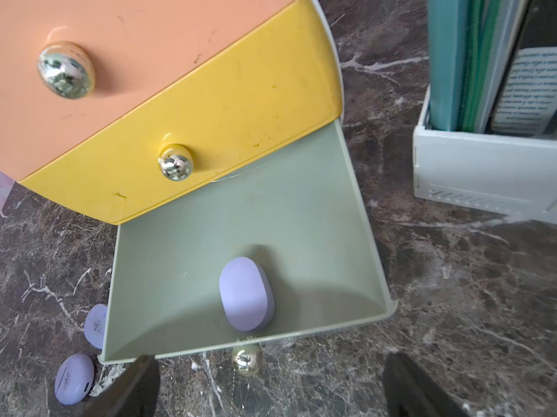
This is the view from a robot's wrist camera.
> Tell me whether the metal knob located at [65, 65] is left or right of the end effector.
left
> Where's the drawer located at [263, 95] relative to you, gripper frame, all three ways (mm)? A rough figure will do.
left: 4, up: 69, forward: 119
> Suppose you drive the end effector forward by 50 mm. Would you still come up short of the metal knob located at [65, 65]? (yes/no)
Yes
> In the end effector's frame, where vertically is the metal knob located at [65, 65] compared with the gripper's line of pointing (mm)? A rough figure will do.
up: 85
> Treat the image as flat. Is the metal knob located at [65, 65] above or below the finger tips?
Above
